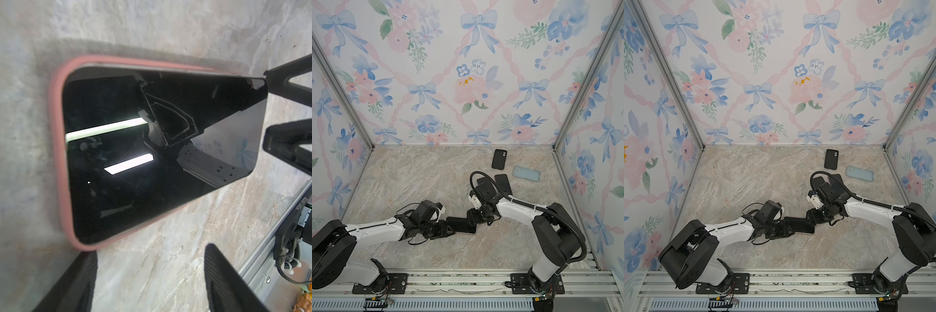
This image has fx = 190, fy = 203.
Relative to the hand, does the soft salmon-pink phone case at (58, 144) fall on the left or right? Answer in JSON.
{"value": "left"}

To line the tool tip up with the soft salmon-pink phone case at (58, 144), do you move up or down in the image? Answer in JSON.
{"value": "up"}

